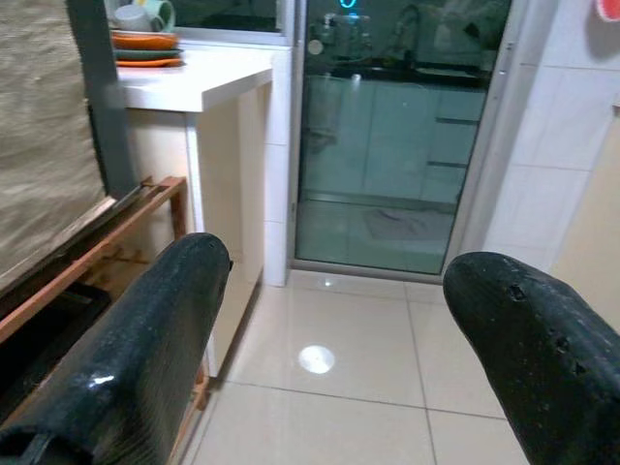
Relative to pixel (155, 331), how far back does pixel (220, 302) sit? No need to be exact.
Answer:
Roughly 0.04 metres.
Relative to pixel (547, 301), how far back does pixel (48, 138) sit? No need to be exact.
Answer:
Roughly 0.34 metres.
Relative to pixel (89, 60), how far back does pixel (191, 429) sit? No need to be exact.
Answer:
Roughly 0.43 metres.
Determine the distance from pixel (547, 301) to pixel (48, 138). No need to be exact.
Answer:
Roughly 0.47 metres.
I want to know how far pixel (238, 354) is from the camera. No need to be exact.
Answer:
Roughly 1.05 metres.
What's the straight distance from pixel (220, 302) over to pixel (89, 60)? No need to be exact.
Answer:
Roughly 0.48 metres.
